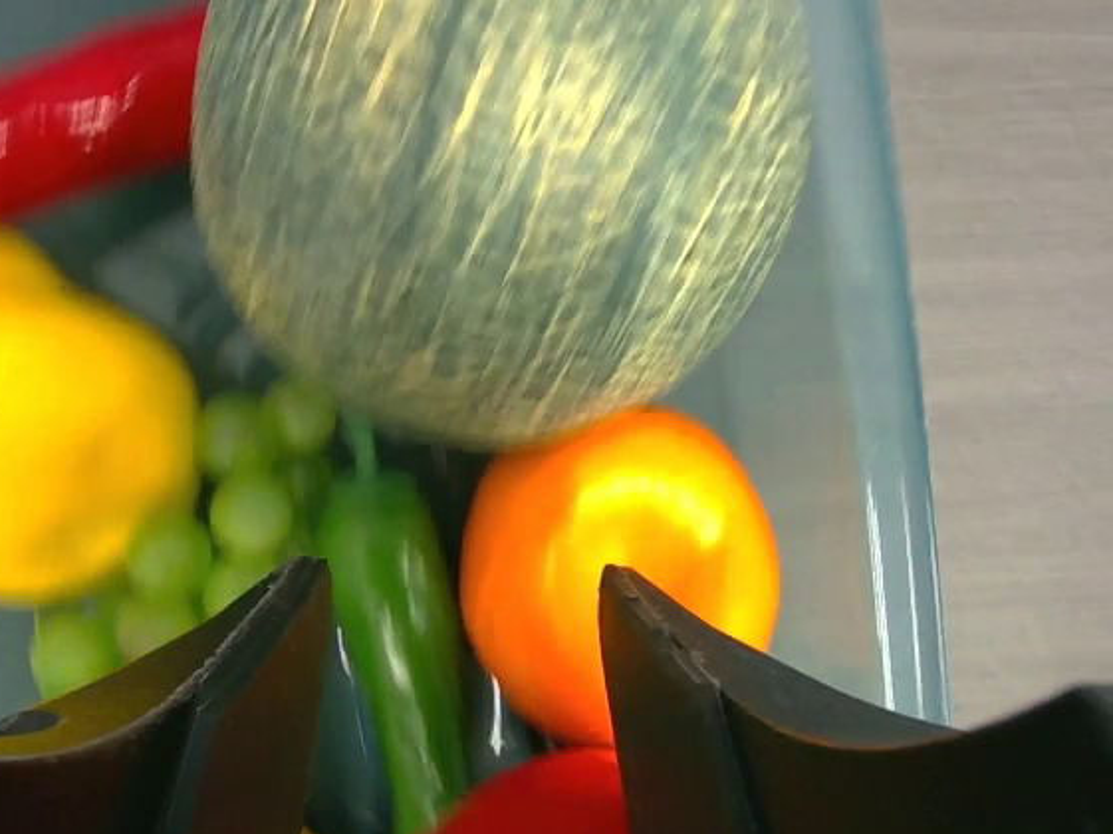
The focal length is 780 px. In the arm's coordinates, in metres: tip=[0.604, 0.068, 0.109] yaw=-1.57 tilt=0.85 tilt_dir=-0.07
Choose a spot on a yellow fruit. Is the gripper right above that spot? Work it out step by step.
Yellow fruit: pixel (22, 437)
Going straight down, the gripper lands at: (451, 552)
Gap right in the image ~ -0.085 m
Gap up in the image ~ 0.027 m
Image right, in the arm's axes = (cos(yaw), sin(yaw)) = (cos(-1.57), sin(-1.57)) = (0.001, -1.000)
Image up, in the arm's axes = (-sin(yaw), cos(yaw)) = (1.000, 0.001)
Move = gap right * image right + gap up * image up = -0.085 * (0.001, -1.000) + 0.027 * (1.000, 0.001) = (0.027, 0.085) m
Goal = tip + move = (0.604, 0.068) + (0.027, 0.085) = (0.631, 0.153) m
Length of the move = sqrt(0.027**2 + 0.085**2) = 0.089 m
Lined up (within 0.02 m)? 0.089 >= 0.02, so no
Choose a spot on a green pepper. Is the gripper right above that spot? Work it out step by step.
Green pepper: pixel (389, 636)
Going straight down, the gripper lands at: (451, 552)
Gap right in the image ~ -0.014 m
Gap up in the image ~ -0.018 m
Image right, in the arm's axes = (cos(yaw), sin(yaw)) = (cos(-1.57), sin(-1.57)) = (0.001, -1.000)
Image up, in the arm's axes = (-sin(yaw), cos(yaw)) = (1.000, 0.001)
Move = gap right * image right + gap up * image up = -0.014 * (0.001, -1.000) + (-0.018) * (1.000, 0.001) = (-0.018, 0.014) m
Goal = tip + move = (0.604, 0.068) + (-0.018, 0.014) = (0.586, 0.082) m
Length of the move = sqrt((-0.018)**2 + 0.014**2) = 0.023 m
Lined up (within 0.02 m)? 0.023 >= 0.02, so no
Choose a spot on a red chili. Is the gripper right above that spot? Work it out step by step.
Red chili: pixel (22, 139)
Going straight down, the gripper lands at: (451, 552)
Gap right in the image ~ -0.094 m
Gap up in the image ~ 0.092 m
Image right, in the arm's axes = (cos(yaw), sin(yaw)) = (cos(-1.57), sin(-1.57)) = (0.001, -1.000)
Image up, in the arm's axes = (-sin(yaw), cos(yaw)) = (1.000, 0.001)
Move = gap right * image right + gap up * image up = -0.094 * (0.001, -1.000) + 0.092 * (1.000, 0.001) = (0.092, 0.094) m
Goal = tip + move = (0.604, 0.068) + (0.092, 0.094) = (0.696, 0.162) m
Length of the move = sqrt(0.092**2 + 0.094**2) = 0.132 m
Lined up (within 0.02 m)? 0.132 >= 0.02, so no
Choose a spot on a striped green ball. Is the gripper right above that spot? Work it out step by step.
Striped green ball: pixel (498, 201)
Going straight down, the gripper lands at: (451, 552)
Gap right in the image ~ 0.003 m
Gap up in the image ~ 0.060 m
Image right, in the arm's axes = (cos(yaw), sin(yaw)) = (cos(-1.57), sin(-1.57)) = (0.001, -1.000)
Image up, in the arm's axes = (-sin(yaw), cos(yaw)) = (1.000, 0.001)
Move = gap right * image right + gap up * image up = 0.003 * (0.001, -1.000) + 0.060 * (1.000, 0.001) = (0.060, -0.003) m
Goal = tip + move = (0.604, 0.068) + (0.060, -0.003) = (0.664, 0.065) m
Length of the move = sqrt(0.060**2 + (-0.003)**2) = 0.060 m
Lined up (within 0.02 m)? 0.060 >= 0.02, so no
